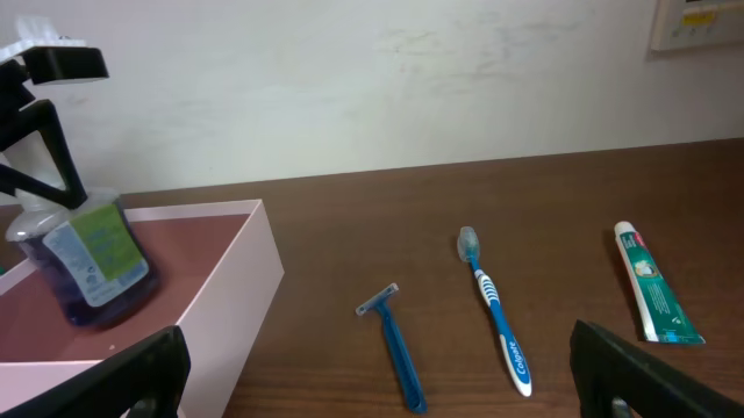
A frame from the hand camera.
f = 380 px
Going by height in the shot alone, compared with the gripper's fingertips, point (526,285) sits higher.
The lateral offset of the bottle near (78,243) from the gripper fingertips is 24.1 cm left.
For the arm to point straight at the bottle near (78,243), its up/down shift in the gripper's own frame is 8.4 cm down.
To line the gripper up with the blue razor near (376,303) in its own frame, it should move 0.5 cm right and 15.2 cm down.
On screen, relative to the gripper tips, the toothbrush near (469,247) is higher.
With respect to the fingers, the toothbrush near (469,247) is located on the right.
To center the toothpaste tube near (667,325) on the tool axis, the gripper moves 22.0 cm right and 12.3 cm down.
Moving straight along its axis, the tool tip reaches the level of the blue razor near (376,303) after 20.6 cm.
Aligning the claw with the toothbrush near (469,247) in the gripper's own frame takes 10.0 cm right and 12.6 cm down.
